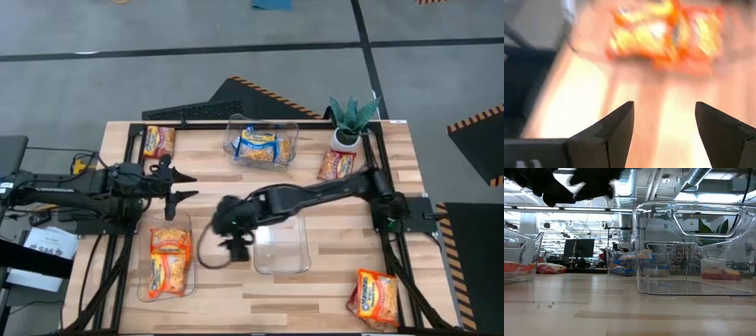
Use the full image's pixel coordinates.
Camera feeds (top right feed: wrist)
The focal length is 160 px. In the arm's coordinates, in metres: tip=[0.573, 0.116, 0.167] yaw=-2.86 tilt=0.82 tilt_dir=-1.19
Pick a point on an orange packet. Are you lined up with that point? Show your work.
Orange packet: pixel (666, 34)
Going straight down, the gripper lands at: (671, 135)
Gap right in the picture ≈ 0.000 m
Gap up in the picture ≈ 0.141 m
Picture right, in the arm's axes = (cos(yaw), sin(yaw)) = (cos(-2.86), sin(-2.86)) = (-0.961, -0.278)
Picture up, in the arm's axes = (-sin(yaw), cos(yaw)) = (0.278, -0.961)
Move = gap right × picture right + gap up × picture up = 0.000 × (-0.961, -0.278) + 0.141 × (0.278, -0.961) = (0.039, -0.136) m
Target = tip + move = (0.573, 0.116) + (0.039, -0.136) = (0.612, -0.020) m
Length of the move = √(0.039² + (-0.136)²) = 0.141 m
Lined up (within 0.02 m)? 0.141 ≥ 0.02, so no
